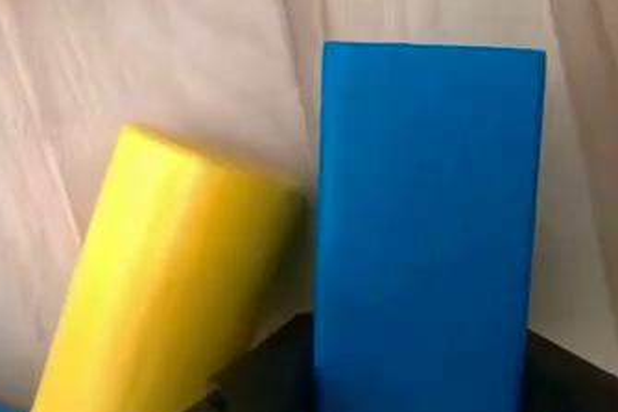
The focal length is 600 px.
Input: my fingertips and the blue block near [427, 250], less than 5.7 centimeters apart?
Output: Yes
